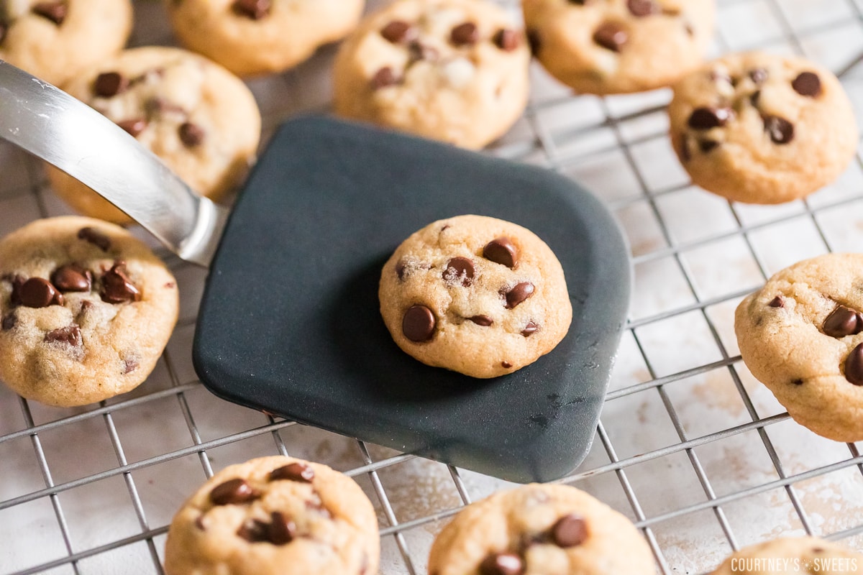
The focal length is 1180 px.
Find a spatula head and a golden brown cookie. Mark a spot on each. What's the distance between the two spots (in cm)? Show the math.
Spatula head: pixel (338, 328), depth ≈ 28.3 cm
Golden brown cookie: pixel (475, 297), depth ≈ 27.0 cm
Gap in the image plane ≈ 3.3 cm
Depth gap = 28.3 - 27.0 = 1.3 cm
Straight-line distance = sqrt(gap in the image plane^2 + depth gap^2) = sqrt(3.3^2 + 1.3^2) = 3.5 cm
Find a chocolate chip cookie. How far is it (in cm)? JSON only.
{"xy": [170, 121], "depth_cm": 30.2}
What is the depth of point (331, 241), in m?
0.293
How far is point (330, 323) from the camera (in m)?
0.283
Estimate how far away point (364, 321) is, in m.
0.284
